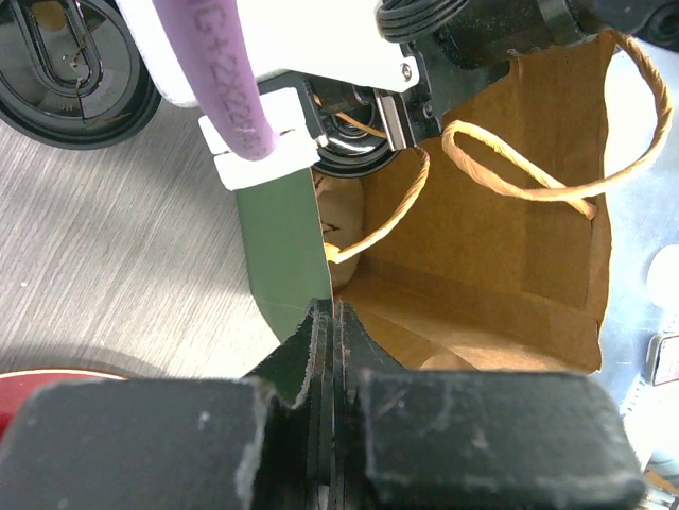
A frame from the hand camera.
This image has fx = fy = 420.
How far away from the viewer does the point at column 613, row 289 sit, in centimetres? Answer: Roughly 58.0 centimetres
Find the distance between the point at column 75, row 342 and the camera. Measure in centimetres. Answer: Roughly 33.6 centimetres
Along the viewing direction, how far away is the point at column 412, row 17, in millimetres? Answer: Roughly 113 millimetres
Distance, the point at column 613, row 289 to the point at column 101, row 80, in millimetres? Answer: Roughly 641 millimetres
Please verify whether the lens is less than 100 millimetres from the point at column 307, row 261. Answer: No
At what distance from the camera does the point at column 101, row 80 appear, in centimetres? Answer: Roughly 21.7 centimetres
